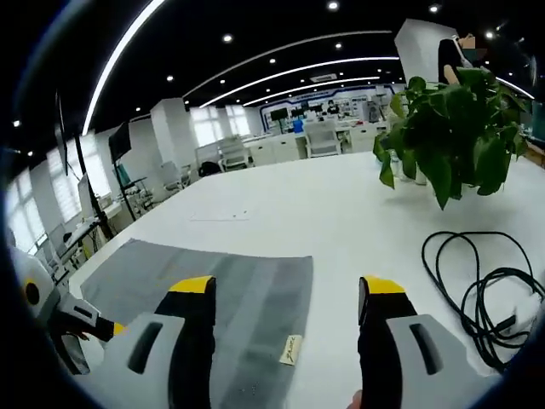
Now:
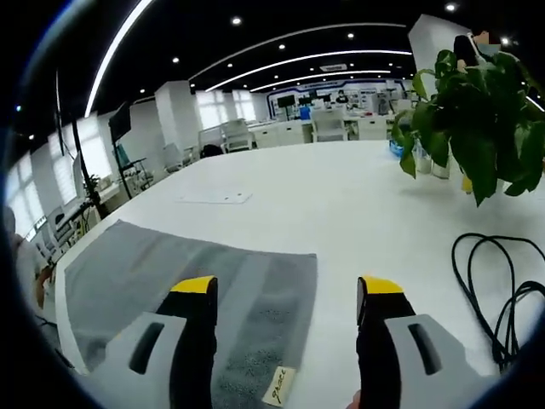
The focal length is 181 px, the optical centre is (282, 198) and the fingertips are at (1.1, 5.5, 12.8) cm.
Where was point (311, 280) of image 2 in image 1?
[308, 277]
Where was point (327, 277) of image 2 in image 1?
[320, 273]
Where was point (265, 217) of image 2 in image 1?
[269, 231]
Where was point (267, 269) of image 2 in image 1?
[275, 271]
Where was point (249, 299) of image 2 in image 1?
[262, 295]
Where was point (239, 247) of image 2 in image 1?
[250, 255]
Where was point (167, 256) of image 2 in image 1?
[188, 269]
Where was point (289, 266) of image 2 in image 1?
[290, 267]
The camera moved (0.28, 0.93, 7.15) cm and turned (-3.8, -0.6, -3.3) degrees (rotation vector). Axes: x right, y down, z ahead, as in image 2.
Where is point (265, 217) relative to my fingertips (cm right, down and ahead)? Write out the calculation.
In image 1: (269, 231)
Lens distortion: small
Without the rotation = (269, 231) rotated by (3.8, 0.6, 3.3) degrees = (270, 218)
Parallax in x = 270 − 265 = 5 px, too small to triangulate
Depth ≈ 32.8 cm
Right of the camera = (x − centre x) × depth / focal length = (265 − 282) × 32.8 / 181 = -3.1 cm
Down from the camera = (y − centre y) × depth / focal length = (217 − 198) × 32.8 / 181 = 3.4 cm
From the fingertips = (right, down, depth) − fingertips = (-3.1, 3.4, 32.8) − (1.1, 5.5, 12.8) = (-4.2, -2.1, 20.0) cm
Between the fingers? no
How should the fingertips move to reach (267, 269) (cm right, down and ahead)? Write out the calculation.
In image 1: (275, 271)
Lens distortion: too large to triangulate
Depth ≈ 21.4 cm
Right of the camera ≈ -1.8 cm
Down from the camera ≈ 9.0 cm
From the fingertips = (right, down, depth) − fingertips = (-1.8, 9.0, 21.4) − (1.1, 5.5, 12.8) = (-2.9, 3.5, 8.6) cm
Between the fingers? no
